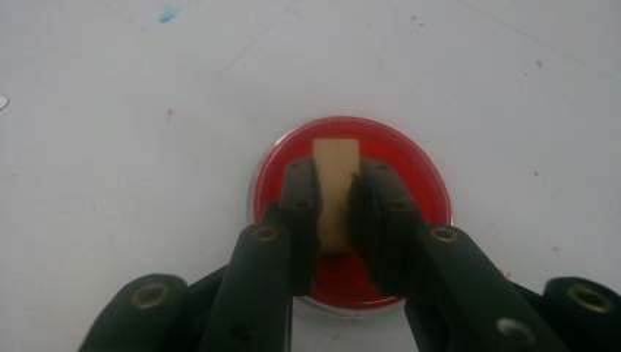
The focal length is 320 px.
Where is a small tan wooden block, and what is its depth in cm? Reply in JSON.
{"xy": [334, 151], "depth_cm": 9.8}
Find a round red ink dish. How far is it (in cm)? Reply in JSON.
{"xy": [343, 295], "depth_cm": 10.9}
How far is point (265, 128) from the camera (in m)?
0.146
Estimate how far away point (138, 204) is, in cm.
12.7
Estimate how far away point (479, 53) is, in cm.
17.8
